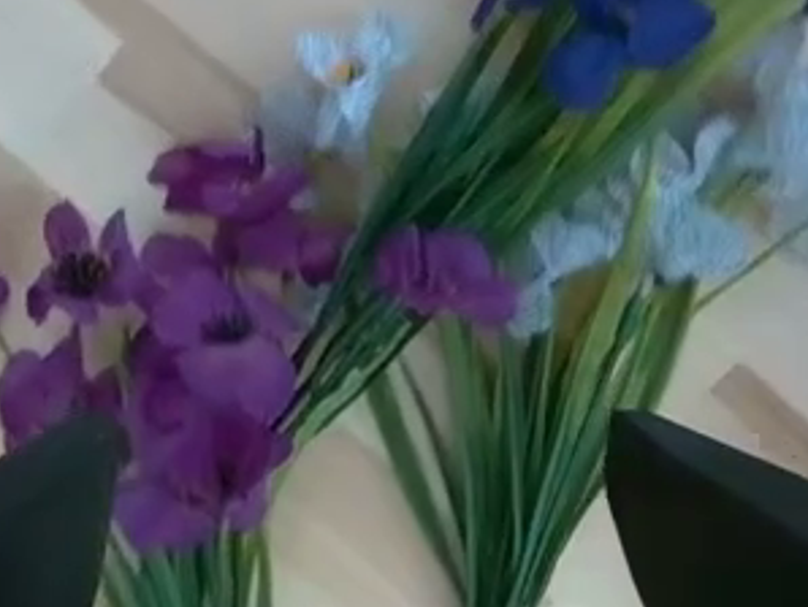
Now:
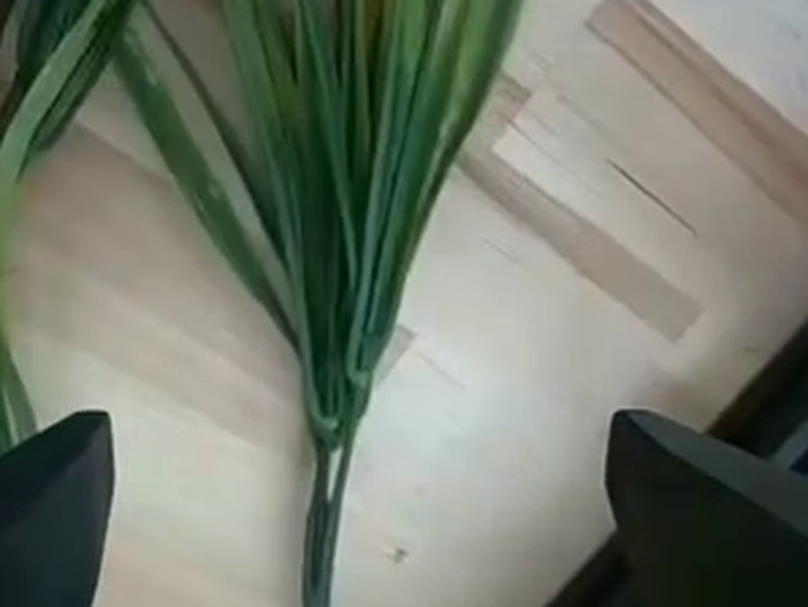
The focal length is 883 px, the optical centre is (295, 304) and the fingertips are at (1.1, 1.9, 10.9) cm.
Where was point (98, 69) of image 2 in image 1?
[359, 392]
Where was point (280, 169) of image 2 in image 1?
[472, 469]
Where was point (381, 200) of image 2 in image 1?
[545, 508]
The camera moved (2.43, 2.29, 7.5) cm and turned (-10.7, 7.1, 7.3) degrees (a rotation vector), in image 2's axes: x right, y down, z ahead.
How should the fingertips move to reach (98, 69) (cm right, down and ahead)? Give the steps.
In image 1: (359, 392)
Lens distortion: small
Without the rotation = (359, 392) rotated by (10.7, -7.1, -7.3) degrees = (250, 225)
Parallax in y = 225 − 69 = 156 px
Pixels from centre = 225 − 304 = -79 px
Depth = (focal length × move down − pixels from centre × move ahead) / parallax = (883 × 2.29 − (-79) × 7.5) / 156 = (2022.07 − (-592.5)) / 156 = 2614.57 / 156 = 16.8 cm
Right of the camera = (x − centre x) × depth / focal length = (98 − 295) × 16.8 / 883 = -3.7 cm
Down from the camera = (y − centre y) × depth / focal length = (69 − 304) × 16.8 / 883 = -4.5 cm
From the fingertips = (right, down, depth) − fingertips = (-3.7, -4.5, 16.8) − (1.1, 1.9, 10.9) = (-4.8, -6.4, 5.9) cm
Between the fingers? no
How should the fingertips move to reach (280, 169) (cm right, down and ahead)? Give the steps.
In image 1: (472, 469)
Lens distortion: small
Without the rotation = (472, 469) rotated by (10.7, -7.1, -7.3) degrees = (367, 285)
Parallax in y = 285 − 169 = 116 px
Pixels from centre = 285 − 304 = -19 px
Depth = (focal length × move down − pixels from centre × move ahead) / parallax = (883 × 2.29 − (-19) × 7.5) / 116 = (2022.07 − (-142.5)) / 116 = 2164.57 / 116 = 18.7 cm
Right of the camera = (x − centre x) × depth / focal length = (280 − 295) × 18.7 / 883 = -0.3 cm
Down from the camera = (y − centre y) × depth / focal length = (169 − 304) × 18.7 / 883 = -2.9 cm
From the fingertips = (right, down, depth) − fingertips = (-0.3, -2.9, 18.7) − (1.1, 1.9, 10.9) = (-1.4, -4.8, 7.8) cm
Between the fingers? no
